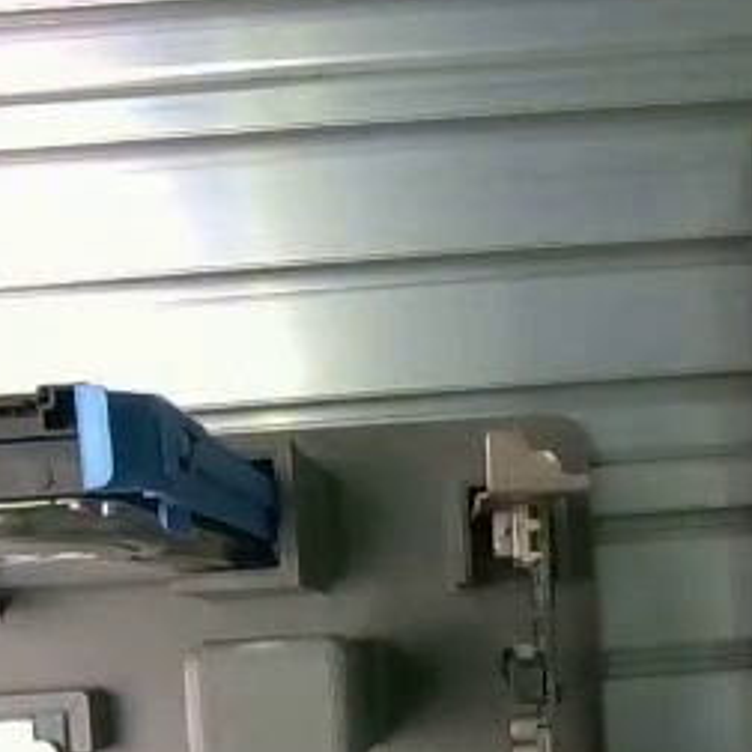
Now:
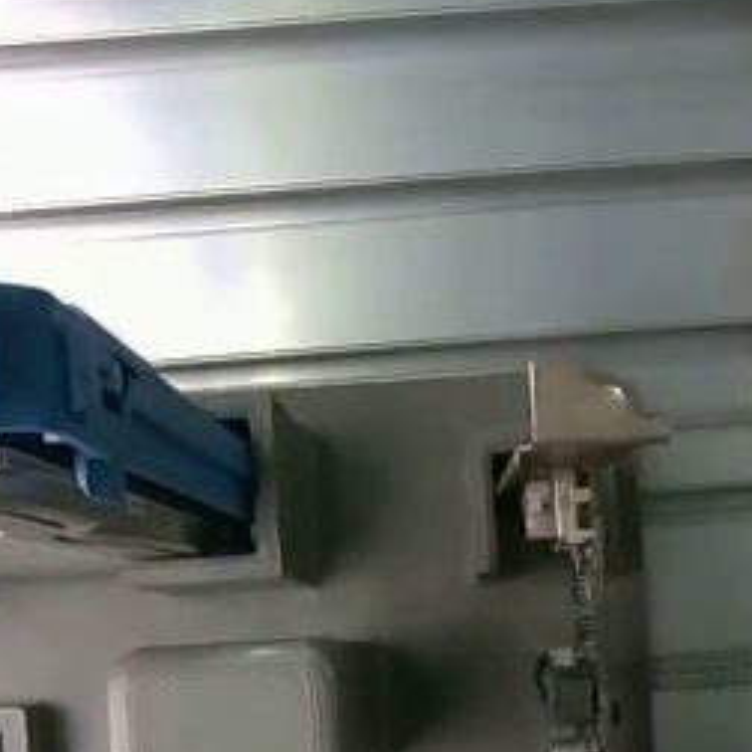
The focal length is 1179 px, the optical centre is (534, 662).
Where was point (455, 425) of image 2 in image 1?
[436, 464]
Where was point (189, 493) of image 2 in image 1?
[230, 522]
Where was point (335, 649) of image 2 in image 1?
[345, 643]
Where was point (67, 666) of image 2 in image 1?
[120, 658]
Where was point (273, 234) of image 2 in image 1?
[290, 300]
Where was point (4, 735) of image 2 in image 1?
[70, 714]
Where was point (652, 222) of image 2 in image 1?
[603, 291]
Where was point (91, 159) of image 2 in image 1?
[139, 238]
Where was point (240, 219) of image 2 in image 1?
[262, 288]
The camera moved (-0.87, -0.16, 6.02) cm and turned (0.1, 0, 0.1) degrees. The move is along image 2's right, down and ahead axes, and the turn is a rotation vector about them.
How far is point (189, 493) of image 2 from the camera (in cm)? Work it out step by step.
In image 1: (230, 522)
Lens distortion: small
With the camera's turn undone = (230, 522) rotated by (-0.1, 0, -0.1) degrees = (230, 525)
Shift in x = 230 - 189 = 41 px
Pixels from centre = 230 - 534 = -304 px
Depth = (focal length * move right - pixels from centre * move ahead) / shift = (1179 * (-0.87) - (-304) * 6.02) / 41 = (-1025.73 - (-1830.08)) / 41 = 804.35 / 41 = 19.6 cm
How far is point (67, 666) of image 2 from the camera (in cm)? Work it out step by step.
In image 1: (120, 658)
Lens distortion: small
With the camera's turn undone = (120, 658) rotated by (-0.1, 0, -0.1) degrees = (120, 661)
Shift in x = 120 - 67 = 53 px
Pixels from centre = 120 - 534 = -414 px
Depth = (focal length * move right - pixels from centre * move ahead) / shift = (1179 * (-0.87) - (-414) * 6.02) / 53 = (-1025.73 - (-2492.28)) / 53 = 1466.55 / 53 = 27.7 cm
